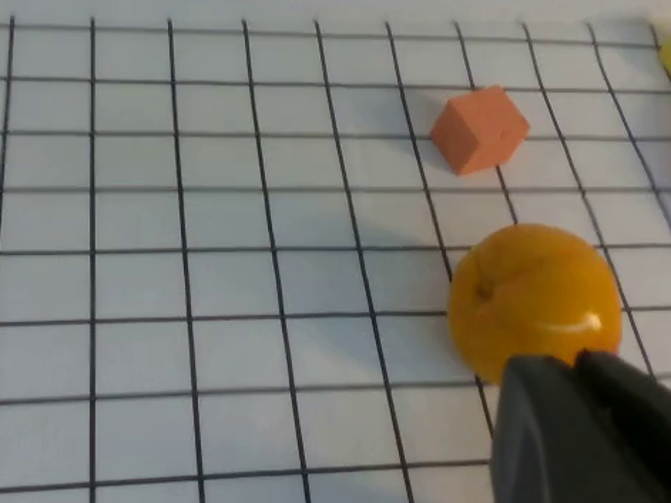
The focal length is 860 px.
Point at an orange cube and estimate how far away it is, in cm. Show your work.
Pixel: (477, 127)
Endpoints: (442, 155), (515, 103)
Span in pixels = sqrt((515 - 442)**2 + (155 - 103)**2) = 90 px
Physical span ~ 5.4 cm
Depth = focal length * physical span / span in pixels = 860 * 5.4 / 90 = 51.6 cm
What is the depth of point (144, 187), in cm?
51.3
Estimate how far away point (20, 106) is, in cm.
53.6
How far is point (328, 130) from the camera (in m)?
0.556
